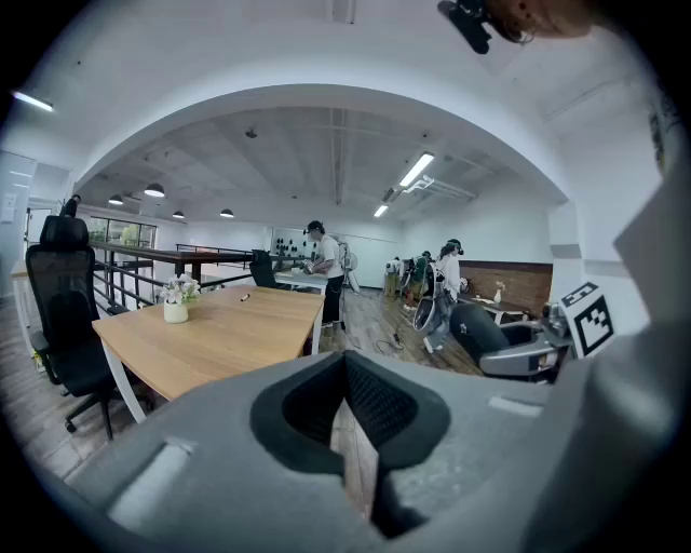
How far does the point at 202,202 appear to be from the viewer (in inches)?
201.91

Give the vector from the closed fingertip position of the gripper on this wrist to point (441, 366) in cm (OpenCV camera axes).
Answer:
(117.5, 110.1, 157.6)

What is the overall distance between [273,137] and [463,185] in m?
4.42

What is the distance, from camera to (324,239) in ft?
7.34

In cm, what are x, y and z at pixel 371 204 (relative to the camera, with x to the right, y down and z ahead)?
(97.2, -253.0, 566.7)

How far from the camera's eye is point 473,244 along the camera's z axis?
2.92 metres

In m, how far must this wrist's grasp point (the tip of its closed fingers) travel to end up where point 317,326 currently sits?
1.33

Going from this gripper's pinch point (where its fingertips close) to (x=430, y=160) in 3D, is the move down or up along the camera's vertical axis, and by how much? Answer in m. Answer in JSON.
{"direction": "up", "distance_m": 1.920}

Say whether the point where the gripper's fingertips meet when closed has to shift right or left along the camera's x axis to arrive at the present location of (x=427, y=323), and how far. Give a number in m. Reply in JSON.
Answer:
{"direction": "right", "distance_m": 1.081}

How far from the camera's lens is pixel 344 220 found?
18.846 feet

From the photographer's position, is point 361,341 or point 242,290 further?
point 361,341

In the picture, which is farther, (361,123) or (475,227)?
(475,227)

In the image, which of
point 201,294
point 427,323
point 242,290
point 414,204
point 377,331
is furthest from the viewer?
point 414,204

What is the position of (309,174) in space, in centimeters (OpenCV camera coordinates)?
(-106.8, -294.3, 433.9)

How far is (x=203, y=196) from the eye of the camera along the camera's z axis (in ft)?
16.68

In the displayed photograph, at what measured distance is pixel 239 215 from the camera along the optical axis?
5408 millimetres

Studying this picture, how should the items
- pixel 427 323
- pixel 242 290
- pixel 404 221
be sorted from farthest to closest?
pixel 404 221
pixel 427 323
pixel 242 290

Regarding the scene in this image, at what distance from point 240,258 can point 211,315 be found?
1.02 meters

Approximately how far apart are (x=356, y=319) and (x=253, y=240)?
4.92 meters

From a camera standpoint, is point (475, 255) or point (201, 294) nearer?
point (201, 294)

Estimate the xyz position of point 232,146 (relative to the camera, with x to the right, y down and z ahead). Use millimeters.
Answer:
(-2709, -3066, 2847)

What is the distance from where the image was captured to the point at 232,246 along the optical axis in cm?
545.7

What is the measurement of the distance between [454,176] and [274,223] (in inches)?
224.19

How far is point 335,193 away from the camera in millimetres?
5239

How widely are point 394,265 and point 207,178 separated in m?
7.18

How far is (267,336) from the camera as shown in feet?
1.87

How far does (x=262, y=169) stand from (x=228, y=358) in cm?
532.5
